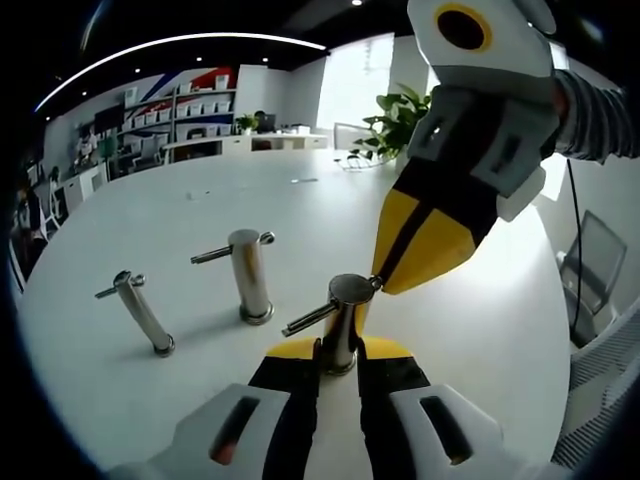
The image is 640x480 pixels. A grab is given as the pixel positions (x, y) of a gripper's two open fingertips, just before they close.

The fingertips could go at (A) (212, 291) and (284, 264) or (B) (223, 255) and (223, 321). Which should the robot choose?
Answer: B

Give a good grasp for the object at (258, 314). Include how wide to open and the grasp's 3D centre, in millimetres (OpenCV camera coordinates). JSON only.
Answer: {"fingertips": [[227, 260], [279, 297]], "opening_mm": 53, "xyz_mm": [-54, 21, 128]}

